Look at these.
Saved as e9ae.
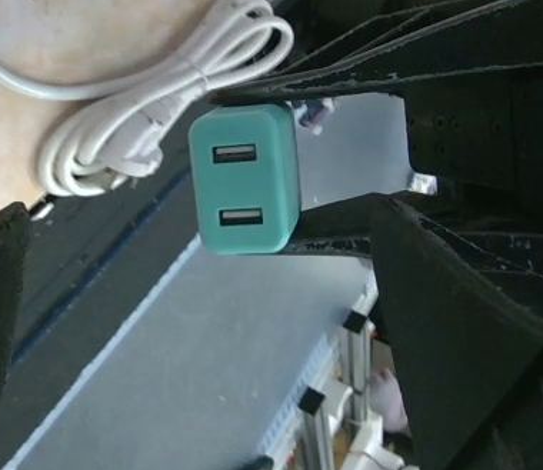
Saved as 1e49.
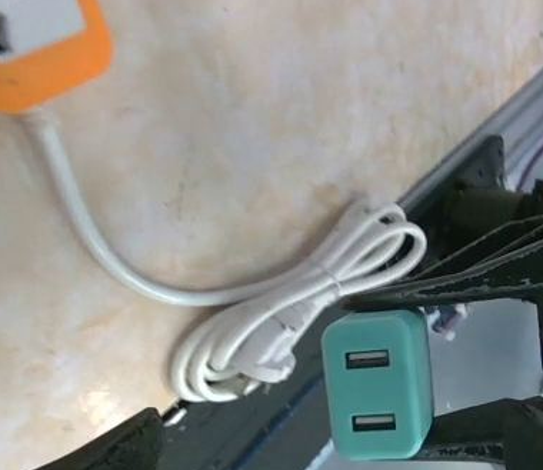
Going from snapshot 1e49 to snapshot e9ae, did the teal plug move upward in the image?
yes

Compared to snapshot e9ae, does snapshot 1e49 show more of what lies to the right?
no

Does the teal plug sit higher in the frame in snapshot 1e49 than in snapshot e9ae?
no

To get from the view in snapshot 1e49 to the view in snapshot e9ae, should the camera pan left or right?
right

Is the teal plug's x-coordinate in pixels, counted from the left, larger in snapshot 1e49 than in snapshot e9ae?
yes

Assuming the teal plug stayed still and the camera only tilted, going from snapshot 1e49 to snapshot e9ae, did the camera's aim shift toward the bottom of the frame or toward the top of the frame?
toward the bottom of the frame

